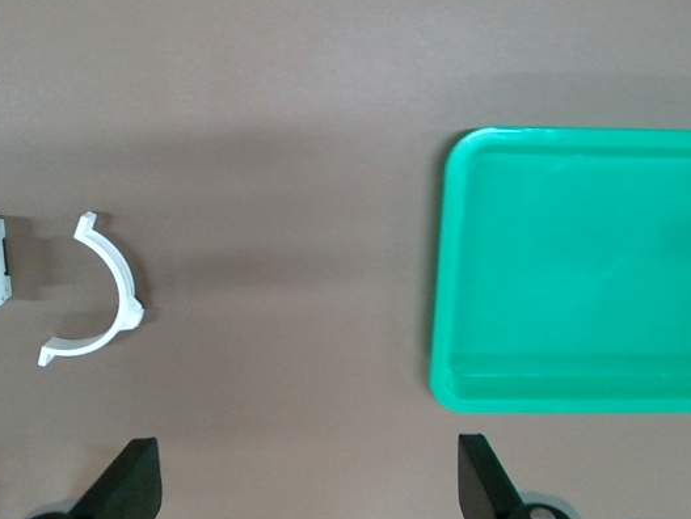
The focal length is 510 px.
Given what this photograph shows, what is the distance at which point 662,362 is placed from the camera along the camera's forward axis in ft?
1.64

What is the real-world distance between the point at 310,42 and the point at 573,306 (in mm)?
336

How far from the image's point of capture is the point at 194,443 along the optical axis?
512 mm

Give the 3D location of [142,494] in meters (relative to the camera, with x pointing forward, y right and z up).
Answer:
(0.136, -0.055, -0.064)

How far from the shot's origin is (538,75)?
418 millimetres

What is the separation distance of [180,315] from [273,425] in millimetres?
146

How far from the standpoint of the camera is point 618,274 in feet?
1.55

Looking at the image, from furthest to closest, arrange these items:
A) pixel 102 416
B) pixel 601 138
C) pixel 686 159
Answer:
pixel 102 416, pixel 686 159, pixel 601 138

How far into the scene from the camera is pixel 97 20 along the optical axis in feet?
1.29

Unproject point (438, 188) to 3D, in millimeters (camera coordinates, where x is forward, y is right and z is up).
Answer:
(443, 81, 62)

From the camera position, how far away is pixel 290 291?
0.47 metres

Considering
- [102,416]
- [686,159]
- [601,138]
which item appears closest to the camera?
[601,138]

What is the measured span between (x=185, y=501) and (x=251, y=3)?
0.49m

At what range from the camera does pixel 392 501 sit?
54.1 centimetres

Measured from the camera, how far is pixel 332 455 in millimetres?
521

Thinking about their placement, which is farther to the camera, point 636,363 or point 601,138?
point 636,363

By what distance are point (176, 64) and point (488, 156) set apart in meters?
0.27

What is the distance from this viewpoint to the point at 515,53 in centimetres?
41.2

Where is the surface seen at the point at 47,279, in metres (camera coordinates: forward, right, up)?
(0.455, -0.270, -0.018)

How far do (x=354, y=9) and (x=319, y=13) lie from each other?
0.03 meters

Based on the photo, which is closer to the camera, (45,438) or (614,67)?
(614,67)

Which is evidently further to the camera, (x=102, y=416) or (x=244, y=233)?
(x=102, y=416)

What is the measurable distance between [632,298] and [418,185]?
9.25 inches
